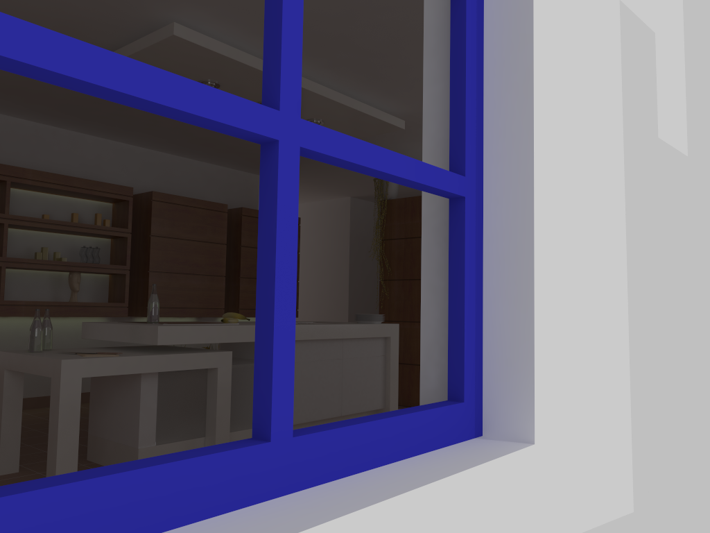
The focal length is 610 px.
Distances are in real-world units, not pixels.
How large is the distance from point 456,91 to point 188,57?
3035mm

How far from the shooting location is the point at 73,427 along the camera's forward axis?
114 inches

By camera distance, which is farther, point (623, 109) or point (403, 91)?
point (403, 91)

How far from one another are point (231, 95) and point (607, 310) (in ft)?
2.83

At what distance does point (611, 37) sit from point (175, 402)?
2.93 metres

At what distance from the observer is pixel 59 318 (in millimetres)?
5520

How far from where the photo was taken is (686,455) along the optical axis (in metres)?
1.61

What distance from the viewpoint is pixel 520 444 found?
89 cm

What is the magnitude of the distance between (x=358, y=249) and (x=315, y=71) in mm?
4792

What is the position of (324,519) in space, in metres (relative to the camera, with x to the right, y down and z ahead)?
(-0.03, 0.23, 0.56)

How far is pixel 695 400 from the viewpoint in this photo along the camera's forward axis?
1.71m

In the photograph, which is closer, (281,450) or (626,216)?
(281,450)

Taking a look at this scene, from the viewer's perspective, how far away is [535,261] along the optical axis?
92cm

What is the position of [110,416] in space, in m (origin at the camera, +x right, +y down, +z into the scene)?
(-1.37, 0.84, 3.45)

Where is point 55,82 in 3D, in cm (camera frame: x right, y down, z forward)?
(-23, -14, 48)

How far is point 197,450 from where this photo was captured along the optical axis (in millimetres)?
570

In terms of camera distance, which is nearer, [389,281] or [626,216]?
[626,216]

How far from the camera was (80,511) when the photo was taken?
46 centimetres

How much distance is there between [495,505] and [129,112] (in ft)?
16.4

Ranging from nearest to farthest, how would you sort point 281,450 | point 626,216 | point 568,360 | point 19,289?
point 281,450 → point 568,360 → point 626,216 → point 19,289

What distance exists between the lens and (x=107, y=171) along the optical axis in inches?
233

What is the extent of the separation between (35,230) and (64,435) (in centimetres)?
303

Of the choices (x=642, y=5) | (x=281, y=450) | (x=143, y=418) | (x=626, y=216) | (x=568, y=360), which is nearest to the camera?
(x=281, y=450)
